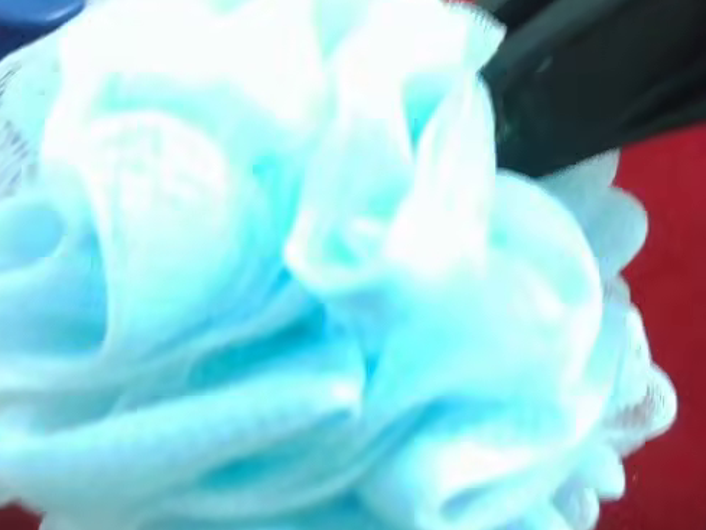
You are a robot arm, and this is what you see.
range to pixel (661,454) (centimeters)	49.7
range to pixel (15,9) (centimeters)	35.9
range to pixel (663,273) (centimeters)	60.7
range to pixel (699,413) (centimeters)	52.6
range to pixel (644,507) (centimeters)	46.9
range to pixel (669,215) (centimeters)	65.3
